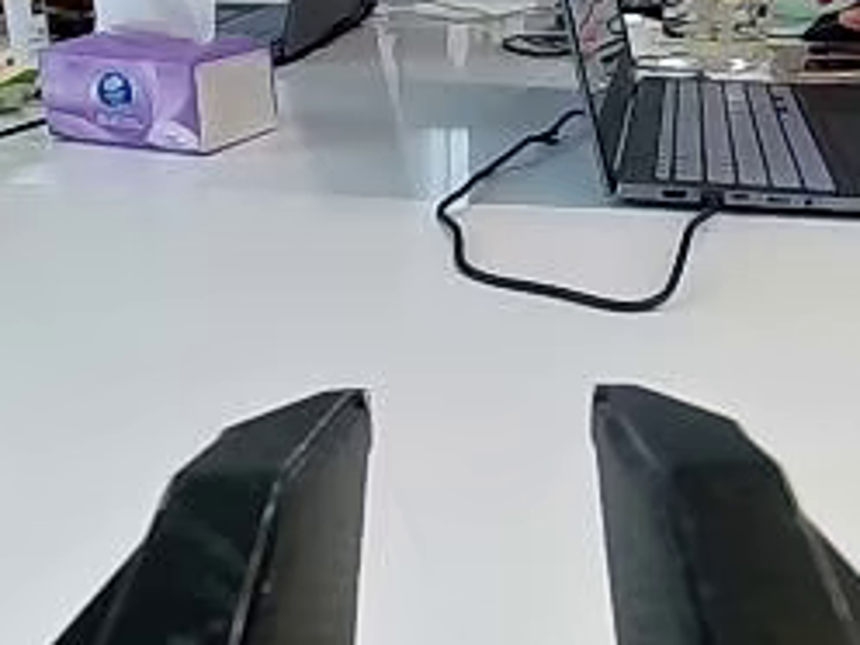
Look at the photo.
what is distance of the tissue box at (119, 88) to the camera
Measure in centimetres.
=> about 67.4 cm
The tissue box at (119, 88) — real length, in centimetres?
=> about 14.5 cm
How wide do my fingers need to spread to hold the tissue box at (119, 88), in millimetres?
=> about 70 mm
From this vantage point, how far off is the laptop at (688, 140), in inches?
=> about 26.1 in
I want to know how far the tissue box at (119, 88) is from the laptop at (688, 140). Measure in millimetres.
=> about 364 mm
